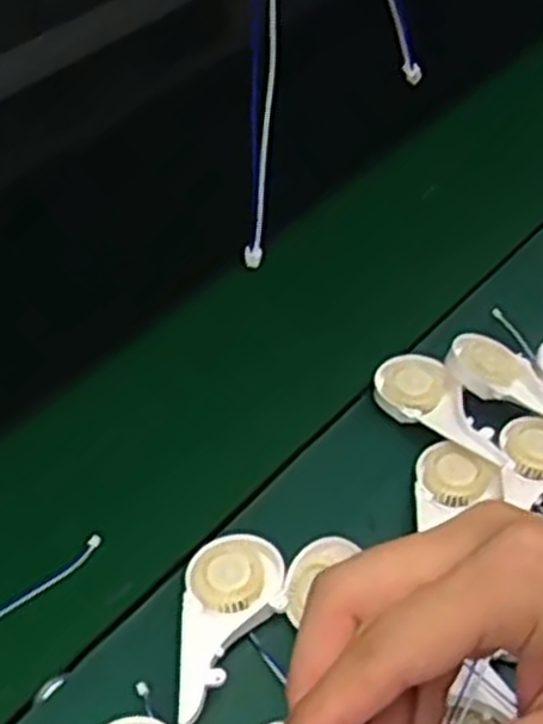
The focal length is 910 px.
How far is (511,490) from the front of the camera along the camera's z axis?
1.447ft

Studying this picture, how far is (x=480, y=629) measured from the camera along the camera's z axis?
0.677 feet

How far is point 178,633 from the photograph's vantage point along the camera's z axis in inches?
15.55

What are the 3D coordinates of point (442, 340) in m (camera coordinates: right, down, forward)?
(0.099, -0.012, 0.521)

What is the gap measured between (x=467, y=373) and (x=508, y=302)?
0.251 feet

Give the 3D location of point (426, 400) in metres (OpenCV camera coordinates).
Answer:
(0.083, 0.021, 0.480)

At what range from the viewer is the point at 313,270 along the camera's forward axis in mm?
908

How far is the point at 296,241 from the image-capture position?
0.868 metres

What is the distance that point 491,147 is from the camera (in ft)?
6.396

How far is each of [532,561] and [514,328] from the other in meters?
0.331

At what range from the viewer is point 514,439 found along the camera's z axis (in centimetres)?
46.1

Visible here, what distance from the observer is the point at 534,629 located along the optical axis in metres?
0.207

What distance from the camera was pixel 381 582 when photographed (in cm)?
23.1

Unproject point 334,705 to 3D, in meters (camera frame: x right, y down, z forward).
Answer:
(0.015, 0.081, 0.207)
